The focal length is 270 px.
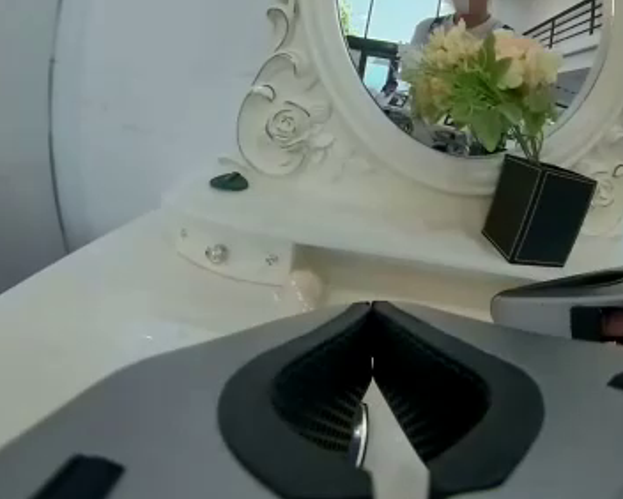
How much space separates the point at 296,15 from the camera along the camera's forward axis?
27.4cm

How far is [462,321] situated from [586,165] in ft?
1.37

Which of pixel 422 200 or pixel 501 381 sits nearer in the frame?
pixel 501 381

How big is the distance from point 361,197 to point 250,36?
31.0 cm

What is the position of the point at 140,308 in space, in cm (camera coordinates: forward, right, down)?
(28.7, -18.6, 7.1)

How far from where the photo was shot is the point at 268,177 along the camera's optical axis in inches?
15.63

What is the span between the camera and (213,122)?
42.1 centimetres

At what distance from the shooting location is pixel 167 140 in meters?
0.46

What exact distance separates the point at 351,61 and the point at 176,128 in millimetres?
346

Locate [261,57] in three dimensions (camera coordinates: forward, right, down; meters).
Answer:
(0.342, -0.090, -0.286)

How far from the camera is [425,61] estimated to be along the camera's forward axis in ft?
0.65

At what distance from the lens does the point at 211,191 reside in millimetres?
359

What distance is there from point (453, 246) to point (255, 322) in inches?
9.51

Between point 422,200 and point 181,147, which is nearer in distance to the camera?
point 422,200

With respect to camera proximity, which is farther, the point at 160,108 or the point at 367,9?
the point at 160,108

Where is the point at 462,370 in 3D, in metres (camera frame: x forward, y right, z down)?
(0.065, 0.038, 0.035)

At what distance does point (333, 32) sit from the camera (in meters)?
0.27

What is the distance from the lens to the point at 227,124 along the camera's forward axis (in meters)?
0.41

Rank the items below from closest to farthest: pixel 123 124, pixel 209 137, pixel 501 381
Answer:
pixel 501 381 < pixel 209 137 < pixel 123 124

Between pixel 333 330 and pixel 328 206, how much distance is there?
0.969ft

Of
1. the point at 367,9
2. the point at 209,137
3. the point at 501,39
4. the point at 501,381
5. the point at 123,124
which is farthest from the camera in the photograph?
the point at 123,124

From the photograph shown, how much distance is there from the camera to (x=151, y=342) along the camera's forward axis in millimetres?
254

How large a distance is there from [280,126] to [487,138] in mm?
263
